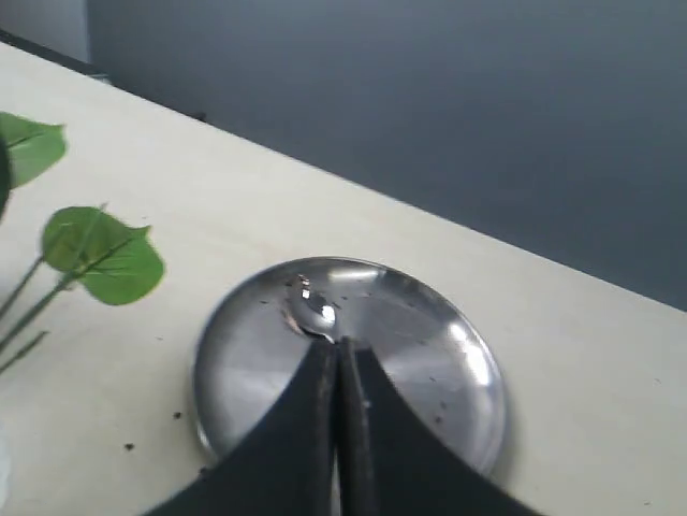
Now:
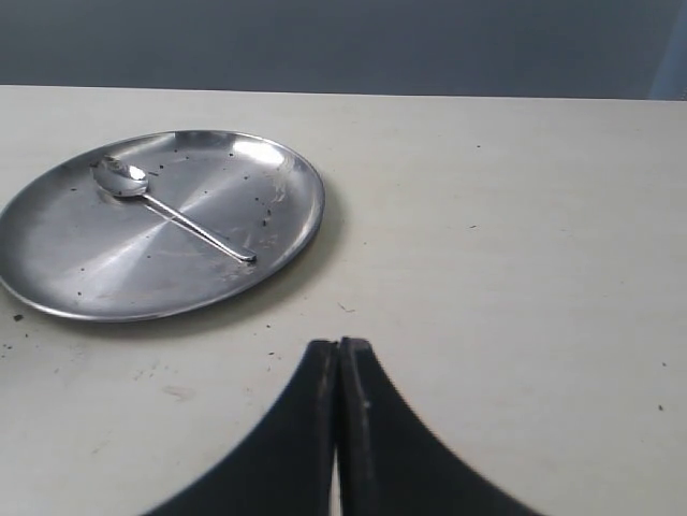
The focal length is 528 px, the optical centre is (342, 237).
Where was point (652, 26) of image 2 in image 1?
out of view
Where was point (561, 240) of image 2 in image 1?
out of view
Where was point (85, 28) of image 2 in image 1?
[274, 64]
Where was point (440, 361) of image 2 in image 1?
out of view
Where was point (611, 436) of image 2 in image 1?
out of view
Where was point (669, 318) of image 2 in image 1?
out of view
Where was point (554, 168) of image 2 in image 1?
out of view
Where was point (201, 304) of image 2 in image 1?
out of view
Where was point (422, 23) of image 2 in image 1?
[604, 170]
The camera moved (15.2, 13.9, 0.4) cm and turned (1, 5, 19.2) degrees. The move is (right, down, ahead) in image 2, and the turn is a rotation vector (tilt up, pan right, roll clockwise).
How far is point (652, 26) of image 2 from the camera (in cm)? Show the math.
In image 1: out of view, so can't triangulate
Depth ~ 82.8 cm
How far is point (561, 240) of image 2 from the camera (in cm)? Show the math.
In image 1: out of view, so can't triangulate
Depth ~ 42.3 cm
